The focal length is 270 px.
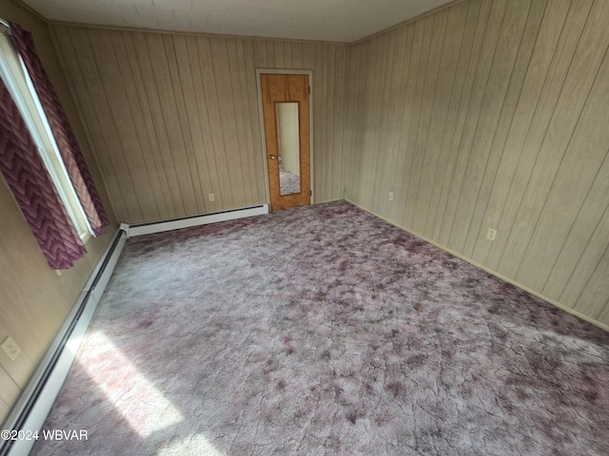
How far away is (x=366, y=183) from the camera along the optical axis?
425 centimetres

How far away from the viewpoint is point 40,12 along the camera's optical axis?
2.43 metres

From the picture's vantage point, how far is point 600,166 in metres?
1.85

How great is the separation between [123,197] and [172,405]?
2885 millimetres

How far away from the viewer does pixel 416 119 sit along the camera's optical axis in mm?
3139

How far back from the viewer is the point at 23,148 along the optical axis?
1653 millimetres

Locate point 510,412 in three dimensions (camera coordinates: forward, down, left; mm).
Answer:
(1459, 1018, -1133)

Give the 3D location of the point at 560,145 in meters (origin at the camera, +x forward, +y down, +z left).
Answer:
(2.01, -0.62, -1.94)

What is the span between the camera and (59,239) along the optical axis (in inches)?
73.9

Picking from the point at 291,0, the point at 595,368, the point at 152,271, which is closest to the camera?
the point at 595,368

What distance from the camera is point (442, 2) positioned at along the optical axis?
2441 mm

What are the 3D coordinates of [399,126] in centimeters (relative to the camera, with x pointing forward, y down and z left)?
(341, -130, -122)

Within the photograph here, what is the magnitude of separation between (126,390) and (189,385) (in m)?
0.38

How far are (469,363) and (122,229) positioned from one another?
13.0 feet

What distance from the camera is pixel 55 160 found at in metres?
2.37

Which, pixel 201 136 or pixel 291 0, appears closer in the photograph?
pixel 291 0

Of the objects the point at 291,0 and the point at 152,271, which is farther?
the point at 152,271

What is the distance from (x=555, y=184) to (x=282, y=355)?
2.48m

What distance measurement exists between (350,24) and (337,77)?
1.06m

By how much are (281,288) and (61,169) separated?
229 cm

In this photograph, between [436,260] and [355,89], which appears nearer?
[436,260]

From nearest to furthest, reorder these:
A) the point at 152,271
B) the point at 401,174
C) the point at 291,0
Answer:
the point at 291,0
the point at 152,271
the point at 401,174

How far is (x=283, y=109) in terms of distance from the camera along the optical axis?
4004 mm
